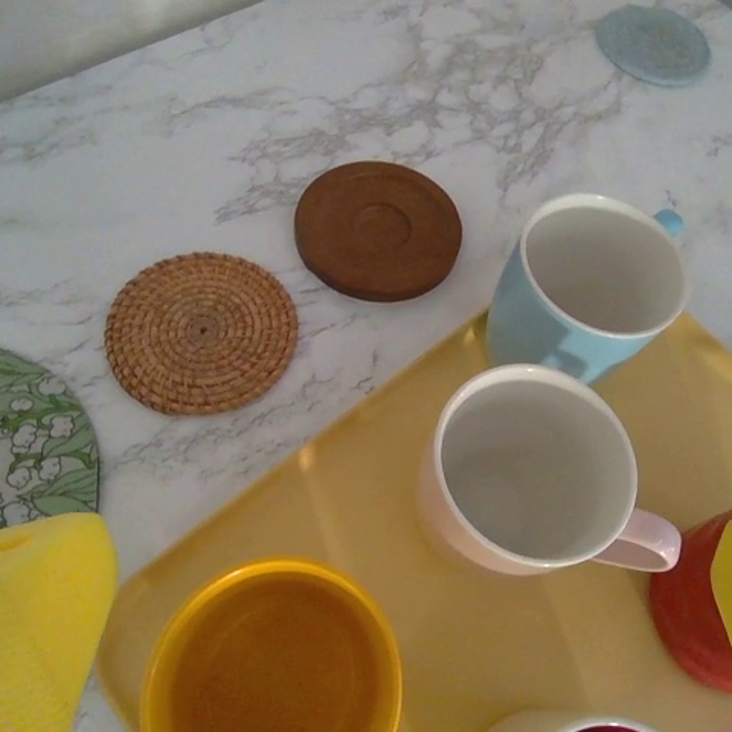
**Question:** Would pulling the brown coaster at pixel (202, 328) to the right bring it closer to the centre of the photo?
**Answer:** yes

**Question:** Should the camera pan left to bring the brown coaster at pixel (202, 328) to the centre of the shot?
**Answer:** yes

